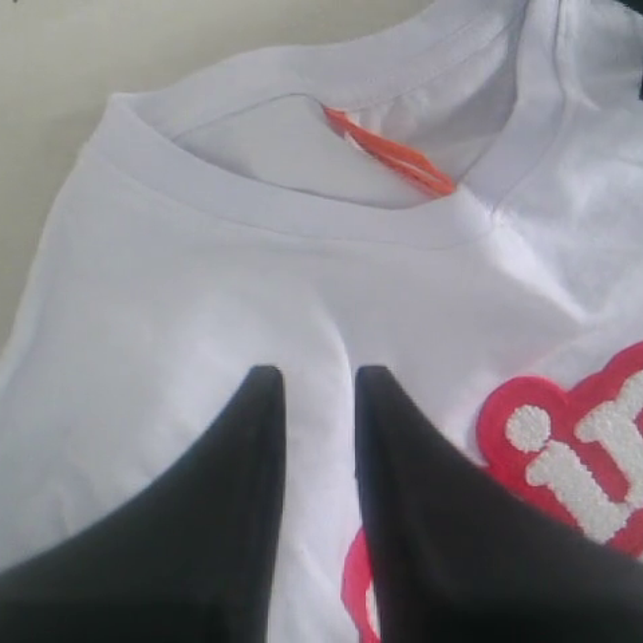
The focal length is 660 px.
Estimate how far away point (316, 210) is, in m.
0.23
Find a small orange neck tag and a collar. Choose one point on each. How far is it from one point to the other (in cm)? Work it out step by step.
Small orange neck tag: pixel (390, 150), depth ~ 23.7 cm
Collar: pixel (283, 215), depth ~ 22.8 cm
Difference across the image ~ 4.5 cm
Depth difference = 23.7 - 22.8 = 0.9 cm
Total distance = sqrt(difference across the image**2 + depth difference**2) = sqrt(4.5**2 + 0.9**2) = 4.6 cm
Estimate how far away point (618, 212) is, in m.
0.26
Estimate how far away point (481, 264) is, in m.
0.25
